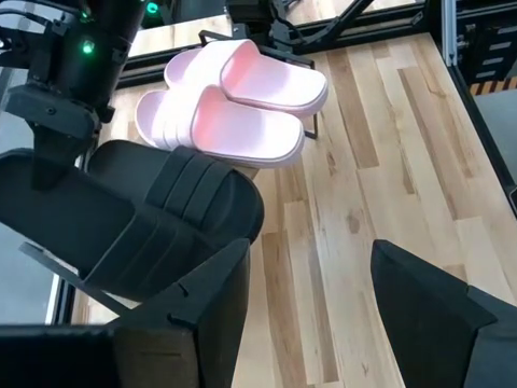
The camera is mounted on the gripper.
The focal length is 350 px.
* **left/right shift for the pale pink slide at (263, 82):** 44 millimetres left
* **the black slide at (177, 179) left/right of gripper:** left
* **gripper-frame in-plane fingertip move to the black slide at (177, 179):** 142 millimetres left, 68 millimetres down
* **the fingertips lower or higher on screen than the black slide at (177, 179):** lower
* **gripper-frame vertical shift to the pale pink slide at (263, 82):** 39 millimetres up
